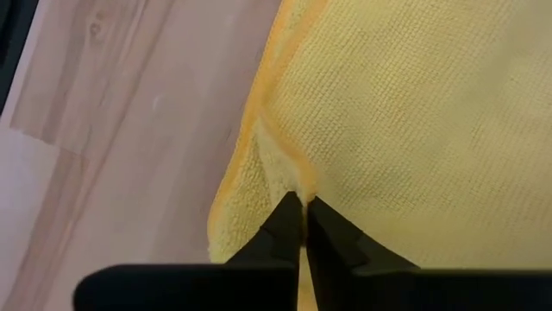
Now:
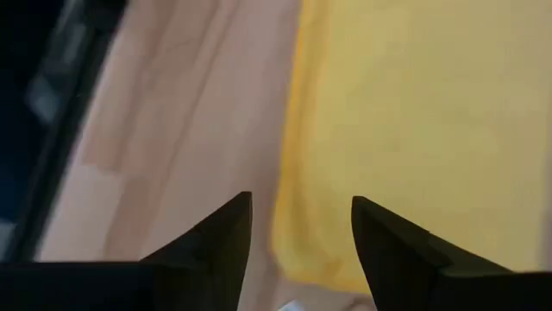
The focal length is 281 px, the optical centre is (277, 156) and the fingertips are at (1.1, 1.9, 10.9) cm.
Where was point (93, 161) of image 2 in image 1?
[21, 127]
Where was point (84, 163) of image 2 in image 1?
[12, 127]
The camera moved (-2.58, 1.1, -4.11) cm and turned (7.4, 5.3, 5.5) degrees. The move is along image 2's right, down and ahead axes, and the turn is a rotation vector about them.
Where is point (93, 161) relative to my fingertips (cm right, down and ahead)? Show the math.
Same point in image 1: (21, 127)
Lens distortion: small
Without the rotation = (21, 127) rotated by (-7.4, -5.3, -5.5) degrees = (-31, 191)
Disparity in x = -31 - 93 = -124 px
Pixels from centre = -31 - 277 = -308 px
Depth = (focal length * move right - pixels from centre * move ahead) / disparity = (281 * (-2.58) - (-308) * (-4.11)) / (-124) = (-724.98 - 1265.88) / (-124) = -1990.86 / (-124) = 16.1 cm
Right of the camera: about -10.7 cm
Down from the camera: about 0.3 cm
Offset = (right, down, depth) - fingertips = (-10.7, 0.3, 16.1) - (1.1, 1.9, 10.9) = (-11.8, -1.6, 5.2) cm
Between the fingers? no
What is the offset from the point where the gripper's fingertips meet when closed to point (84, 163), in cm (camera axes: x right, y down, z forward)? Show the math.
Same point in image 1: (12, 127)
Lens distortion: small
Without the rotation = (12, 127) rotated by (-7.4, -5.3, -5.5) degrees = (-42, 192)
Disparity in x = -42 - 84 = -126 px
Pixels from centre = -42 - 277 = -319 px
Depth = (focal length * move right - pixels from centre * move ahead) / disparity = (281 * (-2.58) - (-319) * (-4.11)) / (-126) = (-724.98 - 1311.09) / (-126) = -2036.07 / (-126) = 16.2 cm
Right of the camera = (x - centre x) * depth / focal length = (84 - 277) * 16.2 / 281 = -11.1 cm
Down from the camera = (y - centre y) * depth / focal length = (163 - 156) * 16.2 / 281 = 0.4 cm
Offset = (right, down, depth) - fingertips = (-11.1, 0.4, 16.2) - (1.1, 1.9, 10.9) = (-12.2, -1.5, 5.3) cm
Between the fingers? no
